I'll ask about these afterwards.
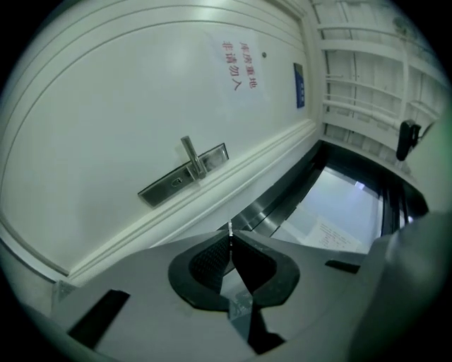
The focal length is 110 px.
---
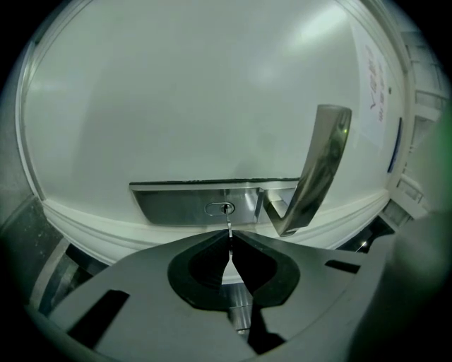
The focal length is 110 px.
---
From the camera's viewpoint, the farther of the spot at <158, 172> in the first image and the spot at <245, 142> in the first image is the spot at <245, 142> in the first image.
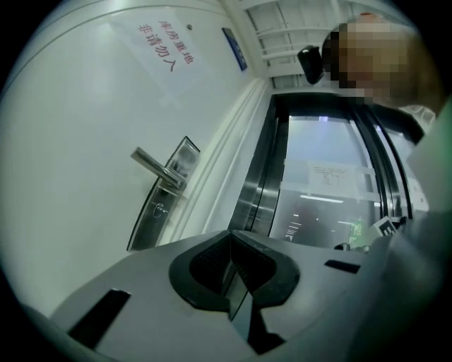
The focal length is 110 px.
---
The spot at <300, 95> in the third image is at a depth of 85.6cm.
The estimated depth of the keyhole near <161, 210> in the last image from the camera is 23.8cm.
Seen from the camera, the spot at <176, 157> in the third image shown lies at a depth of 25.9cm.
